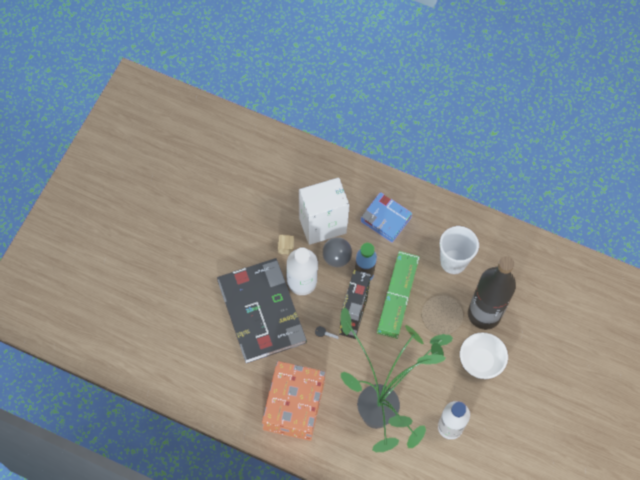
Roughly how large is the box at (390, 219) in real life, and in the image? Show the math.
Real size ≈ 8.9 cm
Edges: (369, 206), (402, 227)
Apparent size = √((402 − 369)² + (227 − 206)²) = 39 px
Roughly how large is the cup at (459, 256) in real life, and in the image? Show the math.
Real size ≈ 9.9 cm
Edges: (459, 227), (459, 272)
Apparent size = 272 − 227 = 45 px
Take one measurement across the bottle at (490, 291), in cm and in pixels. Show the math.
Real size ≈ 7.5 cm
Edges: (477, 285), (510, 300)
Apparent size = √((510 − 477)² + (300 − 285)²) = 36 px
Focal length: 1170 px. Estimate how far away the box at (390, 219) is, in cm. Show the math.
Depth = focal length × real size / apparent size = 1170 × 8.9 / 39 = 267.0 cm
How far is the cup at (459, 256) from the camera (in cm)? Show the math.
Depth = focal length × real size / apparent size = 1170 × 9.9 / 45 = 257.4 cm
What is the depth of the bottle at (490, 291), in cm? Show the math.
Depth = focal length × real size / apparent size = 1170 × 7.5 / 36 = 243.8 cm
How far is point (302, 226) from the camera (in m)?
2.65
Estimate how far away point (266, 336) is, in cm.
253.3
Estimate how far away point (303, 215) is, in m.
2.58
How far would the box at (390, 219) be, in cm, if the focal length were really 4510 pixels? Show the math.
Depth = focal length × real size / apparent size = 4510 × 8.9 / 39 = 1029.2 cm
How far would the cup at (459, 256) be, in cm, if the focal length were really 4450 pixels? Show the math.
Depth = focal length × real size / apparent size = 4450 × 9.9 / 45 = 979.0 cm
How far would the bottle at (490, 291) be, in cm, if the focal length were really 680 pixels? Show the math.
Depth = focal length × real size / apparent size = 680 × 7.5 / 36 = 141.7 cm
